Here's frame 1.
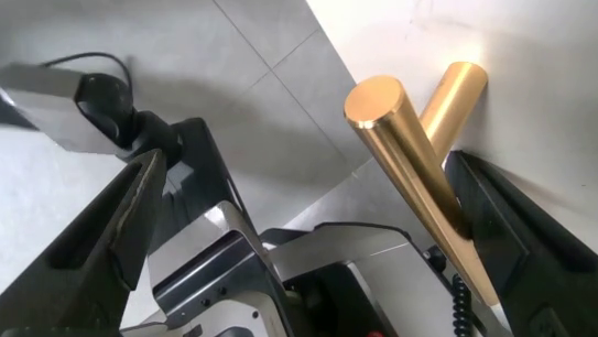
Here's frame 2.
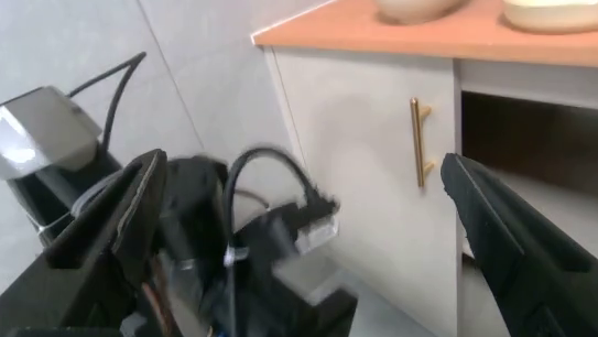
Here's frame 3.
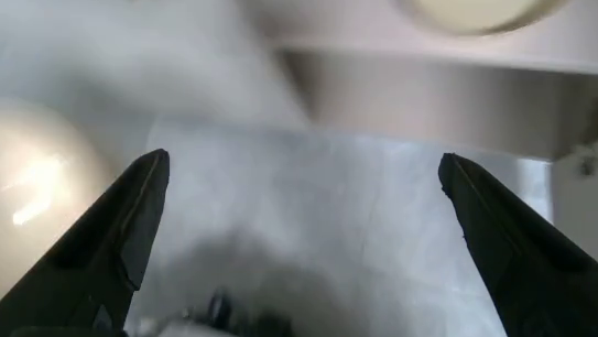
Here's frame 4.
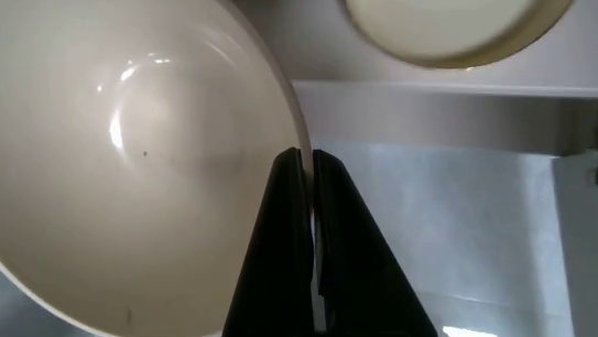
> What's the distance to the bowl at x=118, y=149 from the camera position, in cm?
20.2
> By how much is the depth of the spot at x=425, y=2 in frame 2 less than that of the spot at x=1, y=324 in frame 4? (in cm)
10.0
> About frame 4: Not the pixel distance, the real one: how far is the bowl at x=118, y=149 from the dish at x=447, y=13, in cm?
23.8
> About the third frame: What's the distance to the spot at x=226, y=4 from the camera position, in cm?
33.2
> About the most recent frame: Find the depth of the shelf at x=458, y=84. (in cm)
26.2
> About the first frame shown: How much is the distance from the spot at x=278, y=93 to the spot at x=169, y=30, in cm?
21.6
